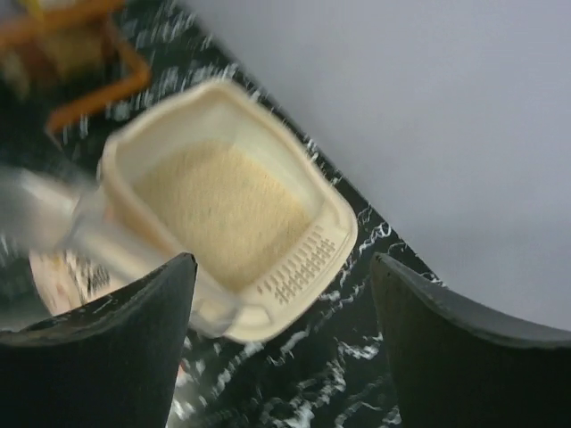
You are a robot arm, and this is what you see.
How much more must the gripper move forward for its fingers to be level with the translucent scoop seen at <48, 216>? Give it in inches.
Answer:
Around 2.3 in
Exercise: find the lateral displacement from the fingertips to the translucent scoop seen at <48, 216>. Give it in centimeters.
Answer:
Left 14.8 cm
